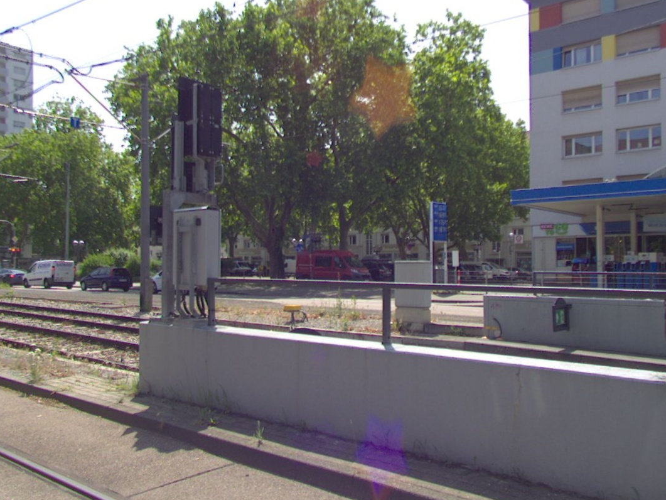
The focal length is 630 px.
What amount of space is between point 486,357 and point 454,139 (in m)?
34.5

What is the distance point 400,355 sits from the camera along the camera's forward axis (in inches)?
466

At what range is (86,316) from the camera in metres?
19.4

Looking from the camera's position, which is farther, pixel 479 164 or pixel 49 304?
pixel 479 164

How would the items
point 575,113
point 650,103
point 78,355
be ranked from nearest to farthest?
point 78,355 < point 650,103 < point 575,113

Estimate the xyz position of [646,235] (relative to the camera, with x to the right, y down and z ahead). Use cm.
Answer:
(1825, -84, 3725)

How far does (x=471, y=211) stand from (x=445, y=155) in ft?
45.0

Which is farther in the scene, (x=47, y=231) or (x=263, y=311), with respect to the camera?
(x=47, y=231)

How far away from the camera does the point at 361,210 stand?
1879 inches

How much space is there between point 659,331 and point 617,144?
31.3 meters

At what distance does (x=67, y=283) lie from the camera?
42.1m

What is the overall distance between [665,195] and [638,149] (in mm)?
16622

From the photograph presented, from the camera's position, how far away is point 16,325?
668 inches

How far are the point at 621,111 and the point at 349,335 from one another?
31.5 m

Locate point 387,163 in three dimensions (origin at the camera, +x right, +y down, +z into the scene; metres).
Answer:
(4.00, -6.21, 46.25)

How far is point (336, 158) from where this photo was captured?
2076 inches

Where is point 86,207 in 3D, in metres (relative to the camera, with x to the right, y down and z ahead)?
(-30.73, -5.16, 76.82)

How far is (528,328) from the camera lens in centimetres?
1201

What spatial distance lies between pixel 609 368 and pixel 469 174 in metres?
43.5

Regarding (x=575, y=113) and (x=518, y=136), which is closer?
(x=575, y=113)

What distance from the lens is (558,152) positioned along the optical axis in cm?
4056

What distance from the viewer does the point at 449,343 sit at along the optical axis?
12.2 meters

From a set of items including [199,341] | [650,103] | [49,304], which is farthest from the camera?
[650,103]
